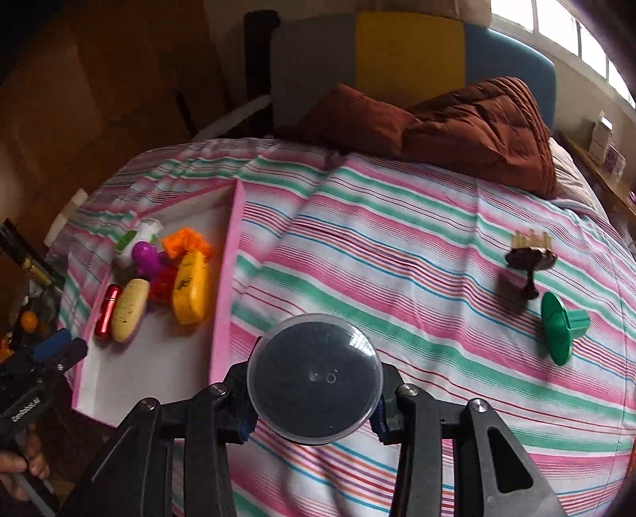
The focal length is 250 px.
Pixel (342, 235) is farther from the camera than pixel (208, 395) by 16.9cm.
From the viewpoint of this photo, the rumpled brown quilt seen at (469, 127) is 26.2cm away.
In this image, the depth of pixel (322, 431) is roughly 6.8cm.
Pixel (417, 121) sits 30.5cm from the camera.
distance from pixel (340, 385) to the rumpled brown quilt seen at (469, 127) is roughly 39.7cm
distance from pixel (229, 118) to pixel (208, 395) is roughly 89.8cm
